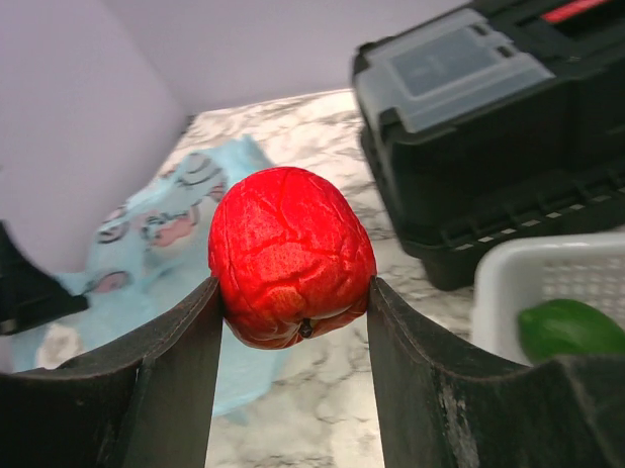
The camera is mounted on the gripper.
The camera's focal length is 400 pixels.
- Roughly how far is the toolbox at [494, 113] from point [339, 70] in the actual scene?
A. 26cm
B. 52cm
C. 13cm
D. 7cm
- B.
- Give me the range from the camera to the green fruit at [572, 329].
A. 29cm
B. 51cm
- A.
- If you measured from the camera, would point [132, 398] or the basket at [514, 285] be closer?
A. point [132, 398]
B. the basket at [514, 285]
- A.
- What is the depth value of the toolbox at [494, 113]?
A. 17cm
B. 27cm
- B.
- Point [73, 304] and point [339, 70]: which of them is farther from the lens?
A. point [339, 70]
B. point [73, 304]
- A.
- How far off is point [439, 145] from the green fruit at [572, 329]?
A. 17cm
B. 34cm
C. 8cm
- A.
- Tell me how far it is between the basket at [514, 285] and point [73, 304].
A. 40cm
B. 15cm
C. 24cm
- A.
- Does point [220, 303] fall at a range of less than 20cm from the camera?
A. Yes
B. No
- A.
